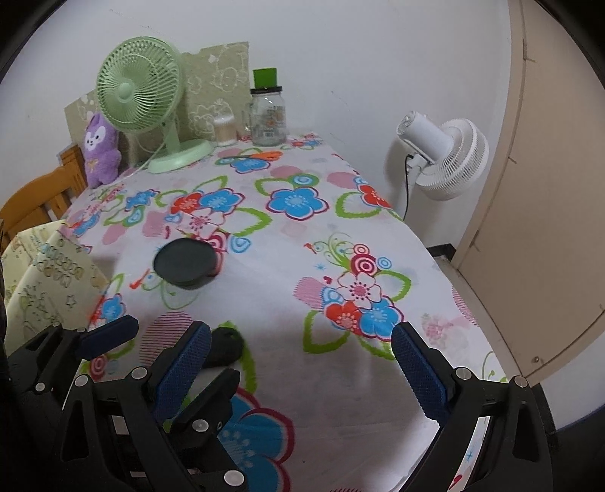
(1) is the surface at (343, 346) further away than 7 centimetres from cam
True or false?
Solution: true
(2) Estimate the distance from the camera to the surface at (390, 111).
Solution: 59.1 centimetres
(3) I'm trying to tell which is farther from the camera, the surface at (405, 89) or the surface at (425, 439).
Solution: the surface at (405, 89)
(4) how far past the surface at (284, 366) is the surface at (150, 170), depth-wise
Solution: 28.5 centimetres
(5) how far between the surface at (284, 366) and the surface at (150, 170)
Solution: 52.9 centimetres
(6) Quick check: how far is the surface at (390, 111) from the surface at (405, 89)?
Solution: 9.9 centimetres
